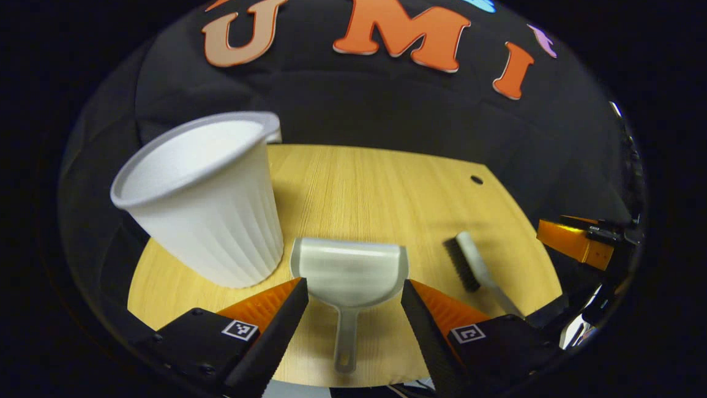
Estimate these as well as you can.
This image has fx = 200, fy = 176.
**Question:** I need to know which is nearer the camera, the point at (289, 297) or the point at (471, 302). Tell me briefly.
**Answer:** The point at (289, 297) is in front.

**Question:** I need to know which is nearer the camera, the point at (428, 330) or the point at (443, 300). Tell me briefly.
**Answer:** The point at (428, 330) is in front.

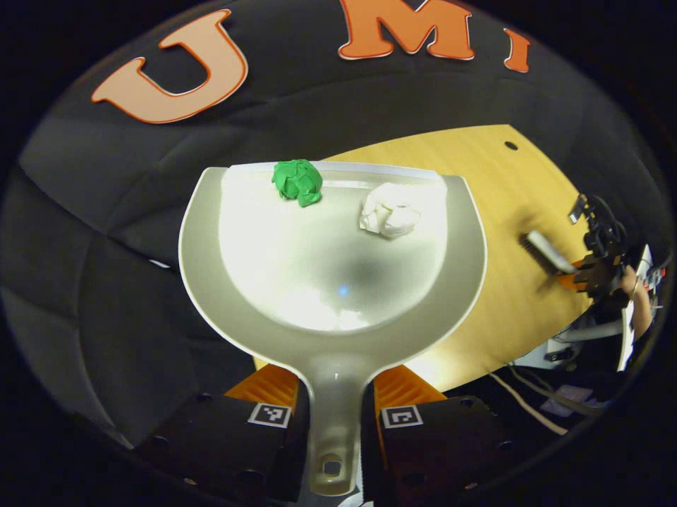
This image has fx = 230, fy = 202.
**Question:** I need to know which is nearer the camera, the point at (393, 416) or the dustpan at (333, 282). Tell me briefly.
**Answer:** The point at (393, 416) is in front.

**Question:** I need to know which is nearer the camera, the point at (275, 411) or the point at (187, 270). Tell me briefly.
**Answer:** The point at (275, 411) is in front.

